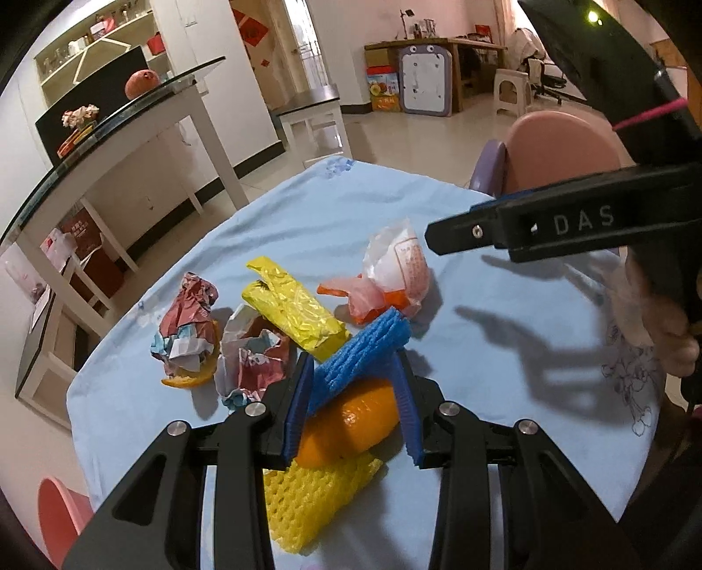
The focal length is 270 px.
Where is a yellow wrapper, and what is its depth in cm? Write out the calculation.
Position in the image: (294, 307)
Endpoints: (276, 327), (307, 289)
Size in the image = √((307 - 276)² + (327 - 289)²) = 49 px
Real size ≈ 3.1 cm
Distance = focal length × real size / size in the image = 270 × 3.1 / 49 = 17.1 cm
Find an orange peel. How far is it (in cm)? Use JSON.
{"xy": [347, 425], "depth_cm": 11.1}
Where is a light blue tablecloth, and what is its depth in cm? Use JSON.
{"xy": [307, 206], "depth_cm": 28.2}
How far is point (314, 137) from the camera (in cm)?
194.5
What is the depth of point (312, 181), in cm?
30.9
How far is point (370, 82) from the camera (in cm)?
210.5
